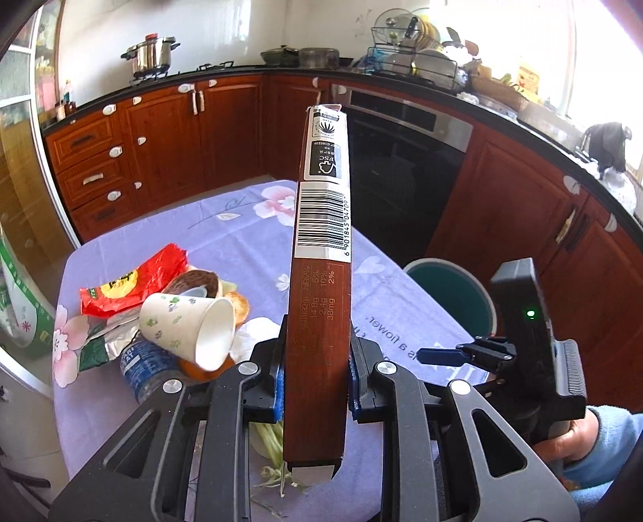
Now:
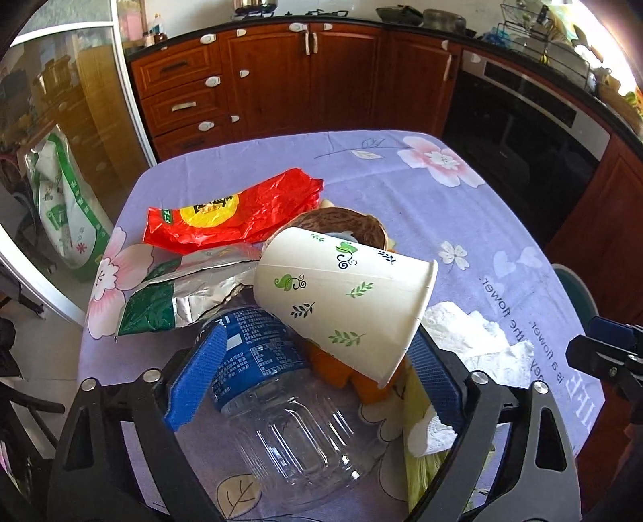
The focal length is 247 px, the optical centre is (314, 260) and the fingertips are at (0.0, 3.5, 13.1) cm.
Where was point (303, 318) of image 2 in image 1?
[160, 339]
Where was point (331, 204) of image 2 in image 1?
[192, 268]
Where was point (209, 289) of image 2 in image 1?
[123, 336]
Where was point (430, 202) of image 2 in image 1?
[274, 245]
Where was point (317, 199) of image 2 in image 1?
[186, 264]
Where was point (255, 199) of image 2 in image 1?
[147, 272]
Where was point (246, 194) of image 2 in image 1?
[141, 268]
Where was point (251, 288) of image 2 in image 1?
[141, 330]
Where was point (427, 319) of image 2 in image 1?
[241, 331]
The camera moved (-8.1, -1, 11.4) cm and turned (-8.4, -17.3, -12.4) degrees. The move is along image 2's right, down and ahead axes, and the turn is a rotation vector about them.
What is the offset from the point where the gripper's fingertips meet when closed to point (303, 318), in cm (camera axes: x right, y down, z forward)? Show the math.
Match in image 1: (160, 339)
Lens distortion: too large to triangulate
Estimated depth ≈ 11.1 cm
Right of the camera = (x - centre x) · depth / focal length = (303 - 314) · 11.1 / 247 = -0.5 cm
Down from the camera = (y - centre y) · depth / focal length = (318 - 260) · 11.1 / 247 = 2.6 cm
From the fingertips = (right, down, depth) - fingertips = (-0.5, 2.6, 11.1) - (0.0, 3.5, 13.1) = (-0.5, -0.9, -2.0) cm
Between the fingers? maybe
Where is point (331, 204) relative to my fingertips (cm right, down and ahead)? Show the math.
Match in image 1: (192, 268)
Lens distortion: too large to triangulate
Estimated depth ≈ 24.5 cm
Right of the camera = (x - centre x) · depth / focal length = (331 - 314) · 24.5 / 247 = 1.7 cm
Down from the camera = (y - centre y) · depth / focal length = (204 - 260) · 24.5 / 247 = -5.6 cm
From the fingertips = (right, down, depth) - fingertips = (1.7, -5.6, 24.5) - (0.0, 3.5, 13.1) = (1.7, -9.1, 11.4) cm
Between the fingers? no
